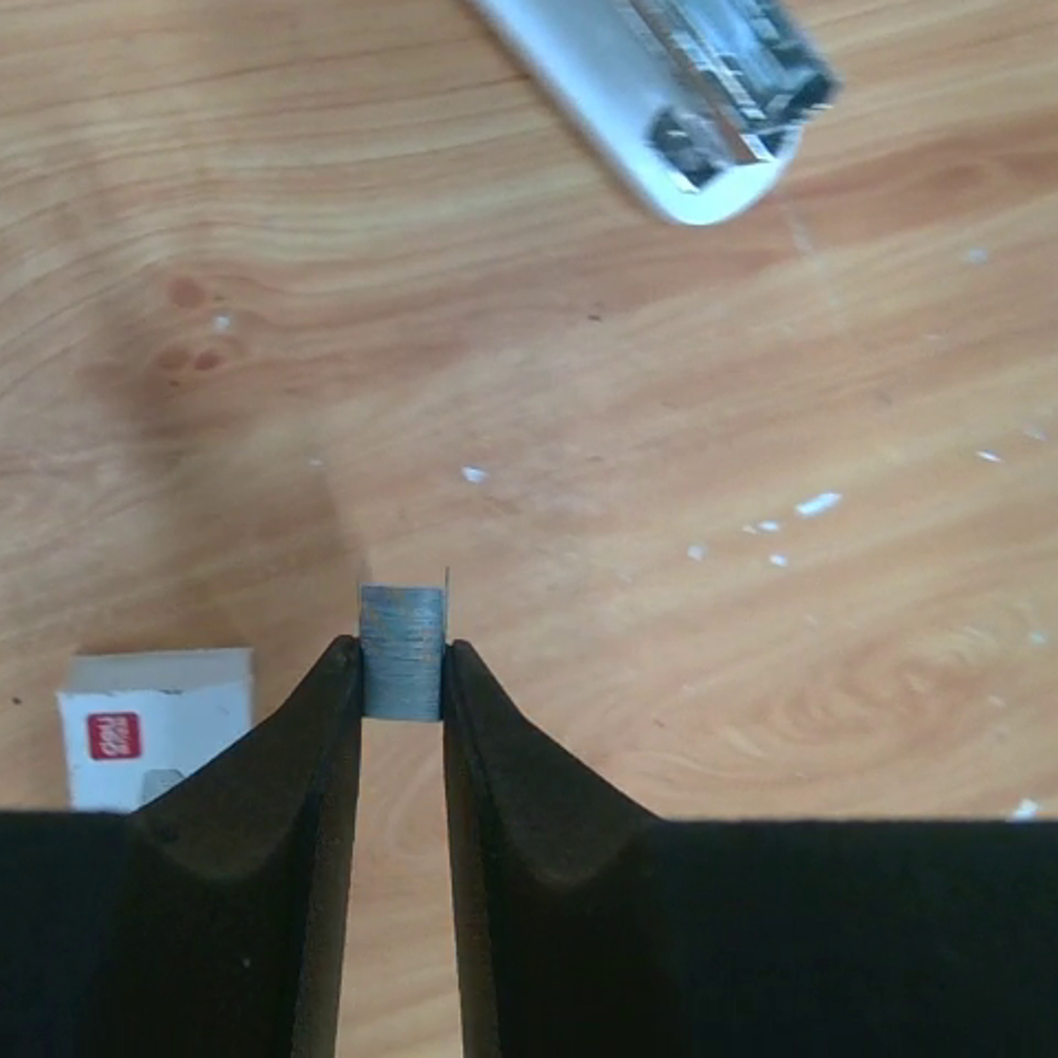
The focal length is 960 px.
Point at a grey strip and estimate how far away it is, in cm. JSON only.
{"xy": [404, 611], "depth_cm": 14.5}
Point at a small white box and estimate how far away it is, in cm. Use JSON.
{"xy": [157, 706], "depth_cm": 15.4}
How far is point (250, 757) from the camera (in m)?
0.095
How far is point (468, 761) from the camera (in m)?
0.096
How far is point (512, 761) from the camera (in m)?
0.094
